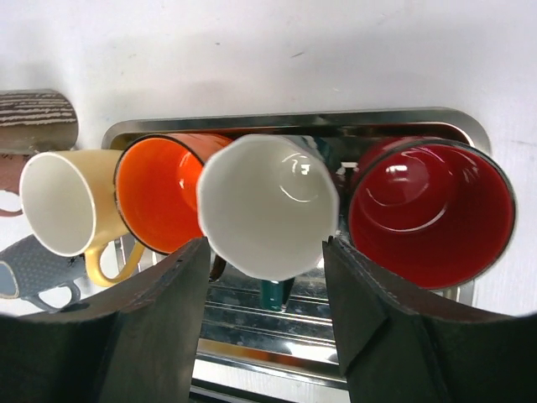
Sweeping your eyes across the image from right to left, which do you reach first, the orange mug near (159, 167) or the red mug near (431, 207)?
the red mug
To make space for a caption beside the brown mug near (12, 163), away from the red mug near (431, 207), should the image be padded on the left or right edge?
left
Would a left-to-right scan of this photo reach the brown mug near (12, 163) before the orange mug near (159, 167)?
yes
